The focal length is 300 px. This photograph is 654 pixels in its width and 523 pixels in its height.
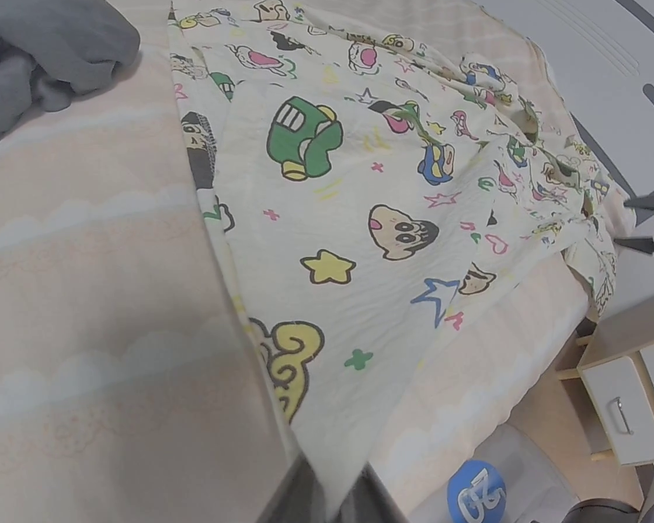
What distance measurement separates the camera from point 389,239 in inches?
6.13

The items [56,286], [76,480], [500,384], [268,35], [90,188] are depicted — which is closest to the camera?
[76,480]

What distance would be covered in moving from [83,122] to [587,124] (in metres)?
1.187

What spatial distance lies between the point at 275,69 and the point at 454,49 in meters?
0.515

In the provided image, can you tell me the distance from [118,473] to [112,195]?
0.125 m

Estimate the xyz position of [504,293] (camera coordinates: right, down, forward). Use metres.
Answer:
(0.114, 0.018, 0.175)

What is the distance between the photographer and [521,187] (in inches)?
11.21

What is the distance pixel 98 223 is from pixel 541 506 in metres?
0.587

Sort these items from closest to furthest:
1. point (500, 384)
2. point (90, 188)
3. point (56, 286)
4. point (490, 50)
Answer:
1. point (56, 286)
2. point (90, 188)
3. point (500, 384)
4. point (490, 50)

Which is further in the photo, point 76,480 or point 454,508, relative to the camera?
point 454,508

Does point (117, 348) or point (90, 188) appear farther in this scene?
point (90, 188)

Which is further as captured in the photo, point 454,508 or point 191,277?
point 454,508

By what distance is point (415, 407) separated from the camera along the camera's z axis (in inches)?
5.08

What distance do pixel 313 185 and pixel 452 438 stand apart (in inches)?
6.10

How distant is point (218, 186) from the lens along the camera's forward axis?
0.470ft

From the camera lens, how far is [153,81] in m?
0.186

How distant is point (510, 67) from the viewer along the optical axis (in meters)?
0.557

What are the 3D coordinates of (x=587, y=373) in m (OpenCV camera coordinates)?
(0.767, 0.309, 0.674)

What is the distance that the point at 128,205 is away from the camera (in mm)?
132

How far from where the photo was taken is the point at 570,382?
789 millimetres

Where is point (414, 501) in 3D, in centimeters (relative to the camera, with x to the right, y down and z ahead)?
(4.6, 12.3, 12.4)

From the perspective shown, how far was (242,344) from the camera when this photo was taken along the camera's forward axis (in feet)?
0.383

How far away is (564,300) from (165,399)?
0.307 m
